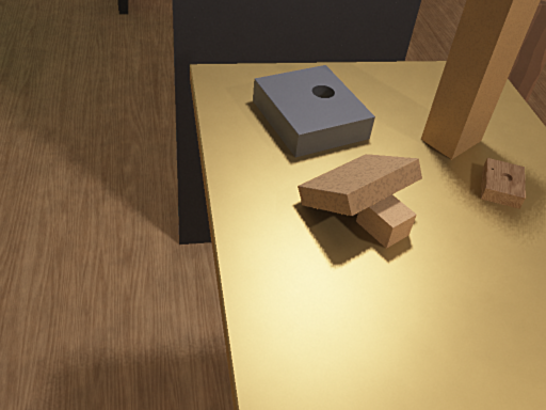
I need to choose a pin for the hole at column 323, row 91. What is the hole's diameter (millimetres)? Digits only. 34
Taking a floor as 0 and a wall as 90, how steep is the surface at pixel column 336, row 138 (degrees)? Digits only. 90
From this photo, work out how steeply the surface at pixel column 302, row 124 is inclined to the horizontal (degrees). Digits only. 0
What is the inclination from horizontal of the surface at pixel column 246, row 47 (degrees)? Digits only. 90
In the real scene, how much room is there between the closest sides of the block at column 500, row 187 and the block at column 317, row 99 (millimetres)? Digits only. 162
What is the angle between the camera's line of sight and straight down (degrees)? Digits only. 46
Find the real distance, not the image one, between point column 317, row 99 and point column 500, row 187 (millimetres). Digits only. 275
